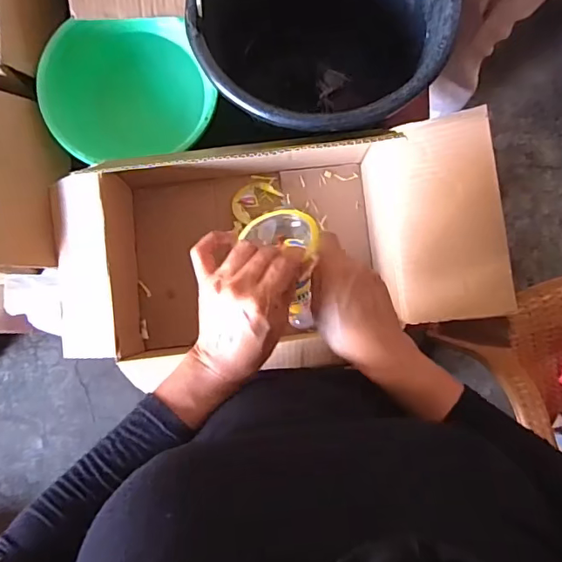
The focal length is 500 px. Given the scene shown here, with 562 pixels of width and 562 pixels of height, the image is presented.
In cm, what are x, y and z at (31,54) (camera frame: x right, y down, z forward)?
(-33.2, -30.2, 65.3)

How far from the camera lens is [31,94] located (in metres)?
0.653

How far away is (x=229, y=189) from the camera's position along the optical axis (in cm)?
70.6

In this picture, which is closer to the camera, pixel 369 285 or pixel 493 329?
pixel 369 285

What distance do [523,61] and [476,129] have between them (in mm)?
1020

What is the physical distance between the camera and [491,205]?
0.540 meters

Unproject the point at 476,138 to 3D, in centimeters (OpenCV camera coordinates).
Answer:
(20.9, -15.3, 54.2)

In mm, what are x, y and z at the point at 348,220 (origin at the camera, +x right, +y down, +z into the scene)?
(97, -87, 720)

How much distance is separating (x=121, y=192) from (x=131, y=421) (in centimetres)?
33.8

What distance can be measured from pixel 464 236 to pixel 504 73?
41.29 inches

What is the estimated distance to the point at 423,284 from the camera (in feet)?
1.894

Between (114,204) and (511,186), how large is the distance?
1186 millimetres

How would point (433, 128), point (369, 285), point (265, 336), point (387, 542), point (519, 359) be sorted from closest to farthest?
point (387, 542) → point (265, 336) → point (369, 285) → point (433, 128) → point (519, 359)

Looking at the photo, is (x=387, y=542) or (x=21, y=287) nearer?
(x=387, y=542)

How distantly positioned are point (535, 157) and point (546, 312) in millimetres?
555

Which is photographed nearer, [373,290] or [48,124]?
[373,290]

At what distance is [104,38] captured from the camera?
62.2cm

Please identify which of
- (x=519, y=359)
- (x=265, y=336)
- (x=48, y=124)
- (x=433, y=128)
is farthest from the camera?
(x=519, y=359)

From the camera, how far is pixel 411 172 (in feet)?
1.904

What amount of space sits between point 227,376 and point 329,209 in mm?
373

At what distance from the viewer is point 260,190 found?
71.0 centimetres

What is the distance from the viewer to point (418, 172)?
574 mm

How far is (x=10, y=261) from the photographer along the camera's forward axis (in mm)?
612
